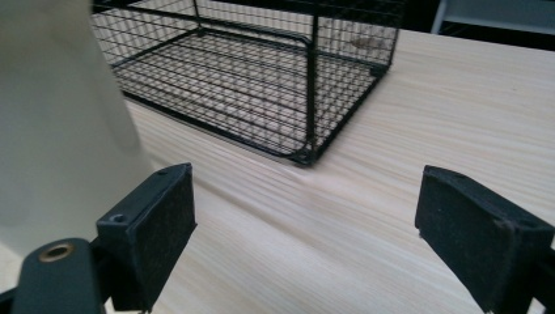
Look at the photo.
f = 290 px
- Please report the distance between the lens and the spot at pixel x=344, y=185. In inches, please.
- Roughly 8.5 in from the viewpoint.
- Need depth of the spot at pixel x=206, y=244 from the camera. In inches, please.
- Estimated at 7.2 in.
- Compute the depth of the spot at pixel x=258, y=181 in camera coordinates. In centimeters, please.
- Maybe 22.2 cm.
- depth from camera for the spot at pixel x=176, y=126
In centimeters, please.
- I'd say 28.1 cm.
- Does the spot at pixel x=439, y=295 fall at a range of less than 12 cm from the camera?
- nope
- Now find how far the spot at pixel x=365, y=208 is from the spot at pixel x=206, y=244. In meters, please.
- That's roughly 0.110 m.
